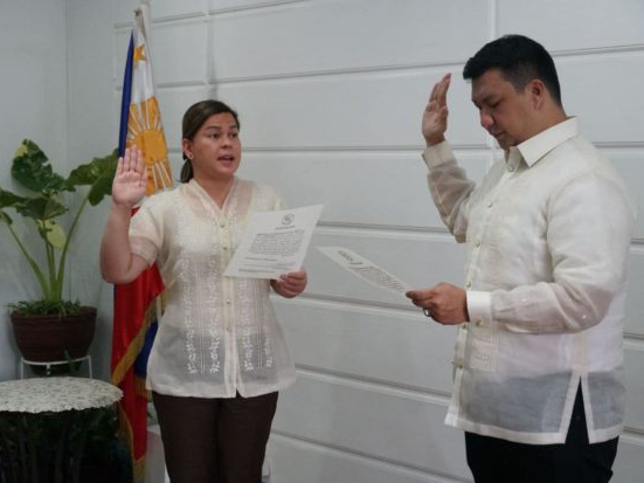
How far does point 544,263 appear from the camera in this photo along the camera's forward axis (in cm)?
164

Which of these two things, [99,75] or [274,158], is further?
[99,75]

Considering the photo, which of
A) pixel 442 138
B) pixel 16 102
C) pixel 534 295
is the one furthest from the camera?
pixel 16 102

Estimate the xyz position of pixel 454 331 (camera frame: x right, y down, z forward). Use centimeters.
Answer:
(47, 32, 289)

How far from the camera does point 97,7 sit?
405 cm

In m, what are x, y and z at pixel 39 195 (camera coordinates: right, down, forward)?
(-1.40, -0.23, 4.04)

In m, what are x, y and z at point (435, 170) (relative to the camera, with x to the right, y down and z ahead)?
(0.29, -0.18, 2.10)

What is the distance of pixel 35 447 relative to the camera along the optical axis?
10.1 ft

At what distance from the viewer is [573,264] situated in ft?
5.04

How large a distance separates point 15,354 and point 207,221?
7.21 ft

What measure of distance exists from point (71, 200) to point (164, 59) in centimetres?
96

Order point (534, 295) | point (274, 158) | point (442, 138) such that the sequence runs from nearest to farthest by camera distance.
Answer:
point (534, 295) < point (442, 138) < point (274, 158)

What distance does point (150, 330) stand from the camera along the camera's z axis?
10.9 ft

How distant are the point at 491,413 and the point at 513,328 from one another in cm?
20

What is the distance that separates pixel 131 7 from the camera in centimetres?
390

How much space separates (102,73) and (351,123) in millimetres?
1588

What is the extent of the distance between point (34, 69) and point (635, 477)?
328cm

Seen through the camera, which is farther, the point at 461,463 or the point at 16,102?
the point at 16,102

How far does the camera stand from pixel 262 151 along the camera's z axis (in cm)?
340

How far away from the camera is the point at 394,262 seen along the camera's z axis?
3018mm

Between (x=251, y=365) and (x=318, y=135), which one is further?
(x=318, y=135)

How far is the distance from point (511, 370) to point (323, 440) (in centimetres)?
173

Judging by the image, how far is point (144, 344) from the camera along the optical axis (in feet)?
10.9
